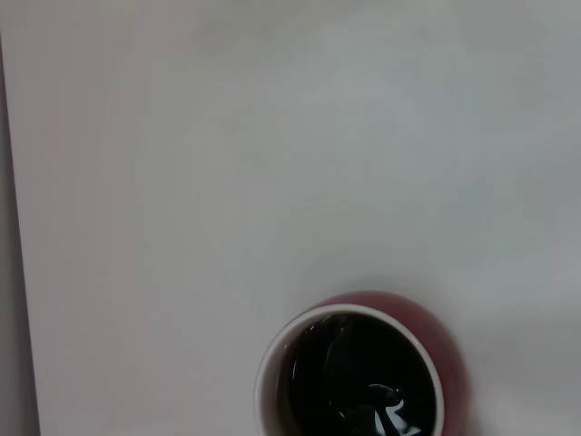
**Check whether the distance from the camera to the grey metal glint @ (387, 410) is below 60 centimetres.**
Yes.

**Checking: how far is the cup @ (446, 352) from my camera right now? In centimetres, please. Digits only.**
28.7

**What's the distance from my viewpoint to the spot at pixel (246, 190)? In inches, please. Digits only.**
13.5

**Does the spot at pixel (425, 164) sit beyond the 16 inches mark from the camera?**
No.

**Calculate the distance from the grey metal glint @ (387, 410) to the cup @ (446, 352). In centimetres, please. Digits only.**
4.2

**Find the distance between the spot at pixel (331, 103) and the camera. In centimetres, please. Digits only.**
33.2

